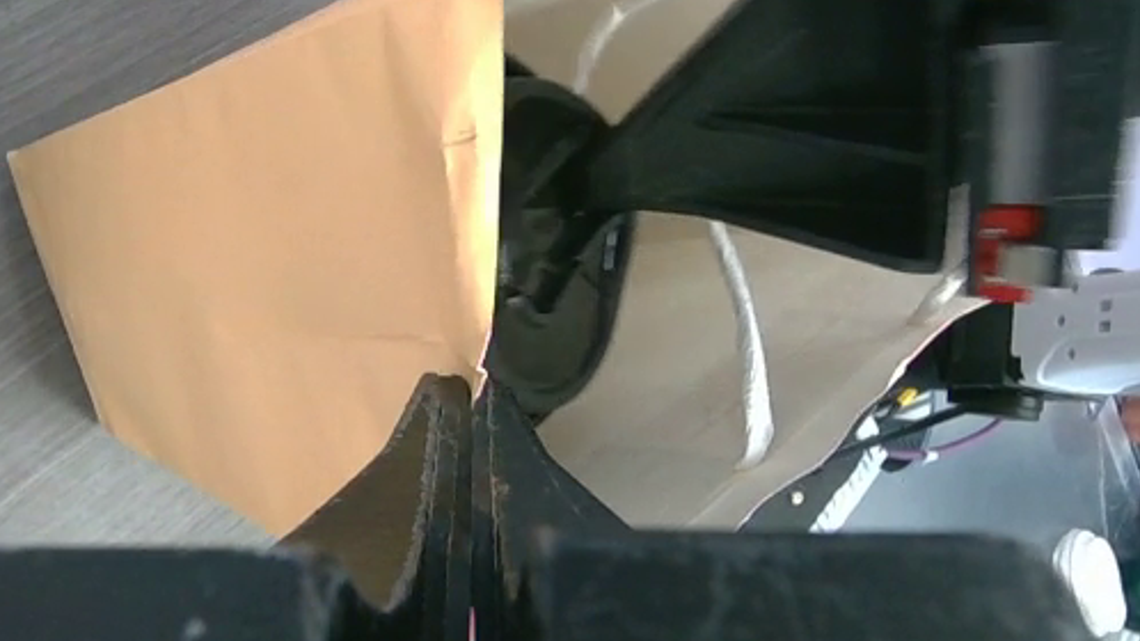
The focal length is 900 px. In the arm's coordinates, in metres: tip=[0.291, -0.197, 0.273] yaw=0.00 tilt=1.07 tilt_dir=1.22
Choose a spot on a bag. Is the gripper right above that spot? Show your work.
Bag: pixel (268, 220)
Spot straight below the gripper: (130, 374)
Error right in the image ≈ -0.021 m, after correcting for the viewing angle (in raw pixels, the point is right of the landing spot)
Error up in the image ≈ 0.032 m
Image right, in the arm's axes = (cos(yaw), sin(yaw)) = (cos(0.00), sin(0.00)) = (1.000, 0.000)
Image up, in the arm's axes = (-sin(yaw), cos(yaw)) = (0.000, 1.000)
Move = error right · image right + error up · image up = -0.021 · (1.000, 0.000) + 0.032 · (0.000, 1.000) = (-0.021, 0.032) m
New position = tip + move = (0.291, -0.197) + (-0.021, 0.032) = (0.270, -0.165) m
Distance to move = √((-0.021)² + 0.032²) = 0.038 m
Lined up (within 0.02 m)? 0.038 ≥ 0.02, so no
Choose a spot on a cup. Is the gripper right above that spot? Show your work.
Cup: pixel (555, 301)
Spot straight below the gripper: (130, 374)
Error right in the image ≈ 0.049 m
Error up in the image ≈ 0.019 m
Image right, in the arm's axes = (cos(yaw), sin(yaw)) = (cos(0.00), sin(0.00)) = (1.000, 0.000)
Image up, in the arm's axes = (-sin(yaw), cos(yaw)) = (0.000, 1.000)
Move = error right · image right + error up · image up = 0.049 · (1.000, 0.000) + 0.019 · (0.000, 1.000) = (0.049, 0.019) m
New position = tip + move = (0.291, -0.197) + (0.049, 0.019) = (0.340, -0.178) m
Distance to move = √(0.049² + 0.019²) = 0.053 m
Lined up (within 0.02 m)? 0.053 ≥ 0.02, so no
